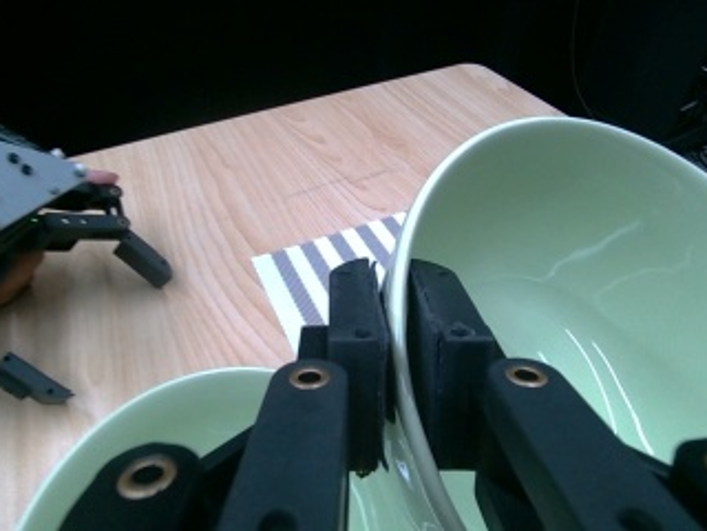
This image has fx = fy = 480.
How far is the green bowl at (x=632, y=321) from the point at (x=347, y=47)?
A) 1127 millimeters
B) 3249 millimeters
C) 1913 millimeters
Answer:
A)
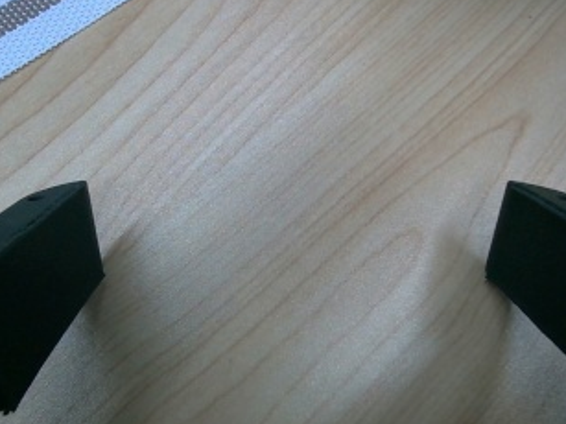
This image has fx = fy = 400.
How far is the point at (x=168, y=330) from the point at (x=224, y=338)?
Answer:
13 millimeters
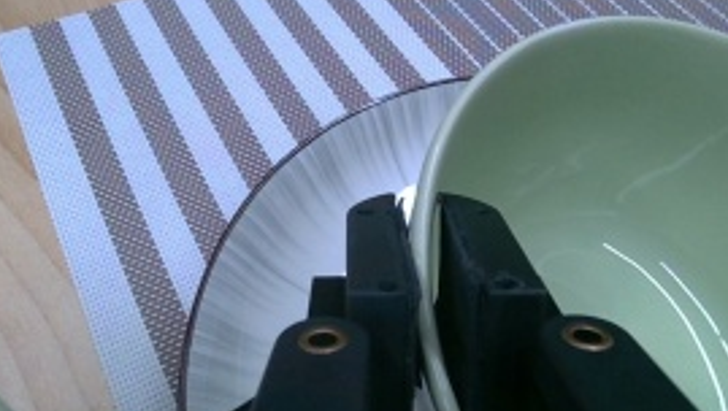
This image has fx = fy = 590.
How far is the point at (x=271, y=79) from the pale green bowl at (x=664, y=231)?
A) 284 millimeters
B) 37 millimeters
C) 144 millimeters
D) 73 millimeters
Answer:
C)
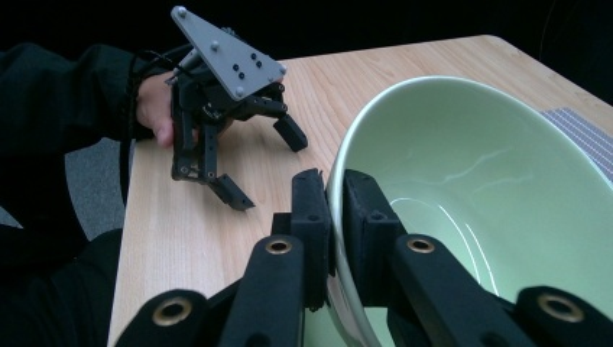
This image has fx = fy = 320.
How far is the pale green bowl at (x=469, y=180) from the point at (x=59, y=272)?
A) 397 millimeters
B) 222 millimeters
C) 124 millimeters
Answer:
A)
